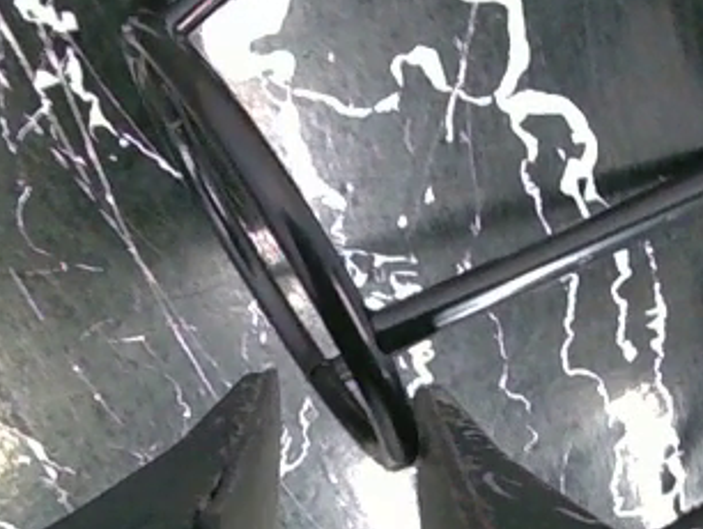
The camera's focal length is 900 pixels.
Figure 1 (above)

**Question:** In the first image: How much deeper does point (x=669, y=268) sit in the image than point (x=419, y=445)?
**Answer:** 102 millimeters

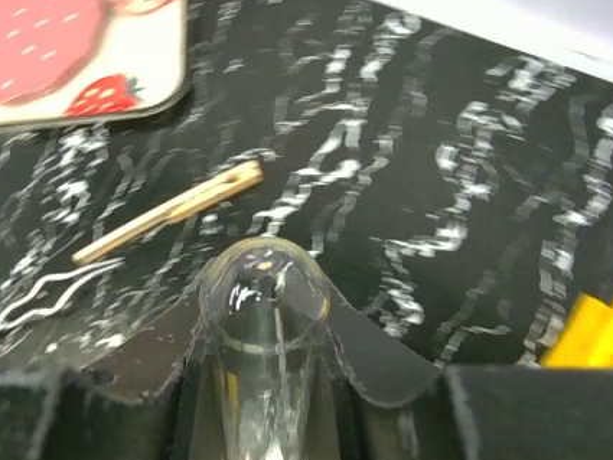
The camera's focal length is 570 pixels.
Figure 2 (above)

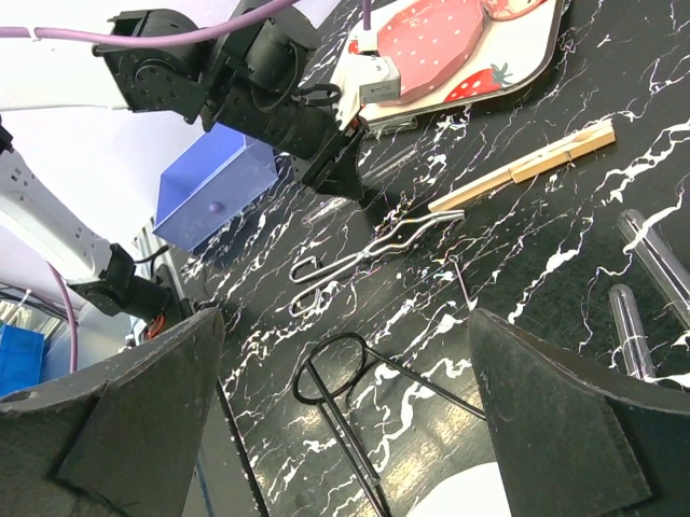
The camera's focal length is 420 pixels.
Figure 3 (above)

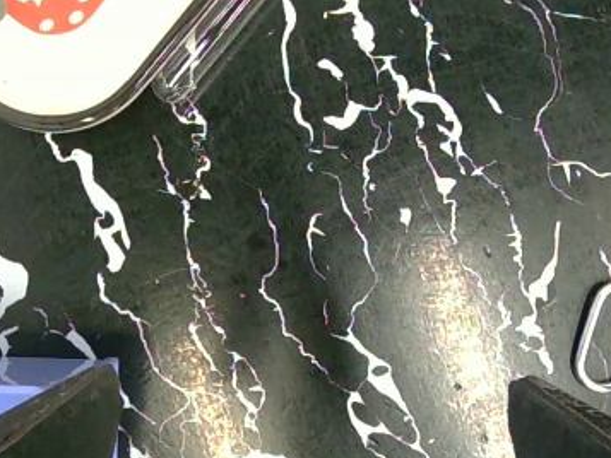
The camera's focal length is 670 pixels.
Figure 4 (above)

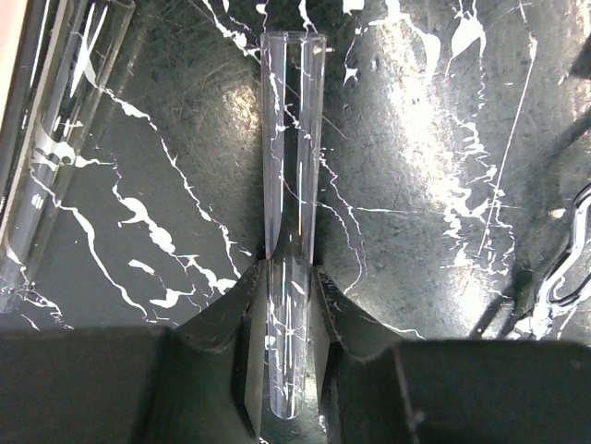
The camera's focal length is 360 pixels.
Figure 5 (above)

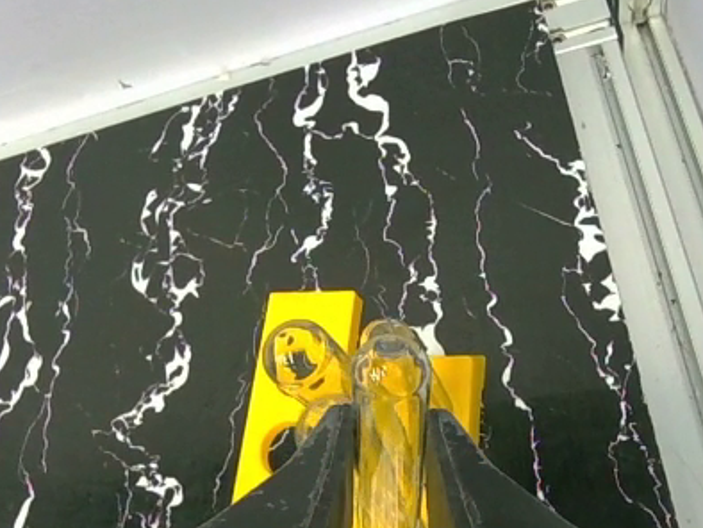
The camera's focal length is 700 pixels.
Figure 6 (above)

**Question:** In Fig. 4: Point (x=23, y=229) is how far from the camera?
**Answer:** 280 millimeters

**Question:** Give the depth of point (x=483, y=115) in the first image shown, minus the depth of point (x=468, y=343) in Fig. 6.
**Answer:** -163 millimeters

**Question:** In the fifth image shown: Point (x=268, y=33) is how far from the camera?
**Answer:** 102 millimeters

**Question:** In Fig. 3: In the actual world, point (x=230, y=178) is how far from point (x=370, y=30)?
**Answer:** 345 millimeters

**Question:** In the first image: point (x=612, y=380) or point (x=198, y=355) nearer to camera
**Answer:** point (x=198, y=355)

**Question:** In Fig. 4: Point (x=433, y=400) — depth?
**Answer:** 276 millimeters

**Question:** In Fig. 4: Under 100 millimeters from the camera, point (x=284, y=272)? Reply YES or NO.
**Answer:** NO

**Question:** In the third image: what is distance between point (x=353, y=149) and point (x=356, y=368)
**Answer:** 228 millimeters

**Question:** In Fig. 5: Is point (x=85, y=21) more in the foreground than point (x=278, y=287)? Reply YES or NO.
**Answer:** YES

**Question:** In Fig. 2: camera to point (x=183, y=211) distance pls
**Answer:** 494 millimeters

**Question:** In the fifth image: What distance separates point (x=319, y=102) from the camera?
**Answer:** 111 millimeters

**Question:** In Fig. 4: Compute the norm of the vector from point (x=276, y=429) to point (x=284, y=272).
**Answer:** 67 millimeters

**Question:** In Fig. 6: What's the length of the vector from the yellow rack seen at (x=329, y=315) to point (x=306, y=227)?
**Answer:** 150 millimeters

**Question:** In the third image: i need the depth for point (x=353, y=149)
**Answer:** 447 millimeters

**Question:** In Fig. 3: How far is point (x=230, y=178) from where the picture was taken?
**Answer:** 657 millimeters

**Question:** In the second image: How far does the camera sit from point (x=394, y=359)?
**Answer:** 83 millimeters

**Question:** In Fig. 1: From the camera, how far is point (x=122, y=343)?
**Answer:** 187 millimeters

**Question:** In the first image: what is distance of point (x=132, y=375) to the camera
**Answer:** 190 millimeters

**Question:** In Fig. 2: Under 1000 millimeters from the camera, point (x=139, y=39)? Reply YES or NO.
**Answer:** YES

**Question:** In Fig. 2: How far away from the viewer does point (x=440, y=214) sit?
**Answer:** 492 millimeters

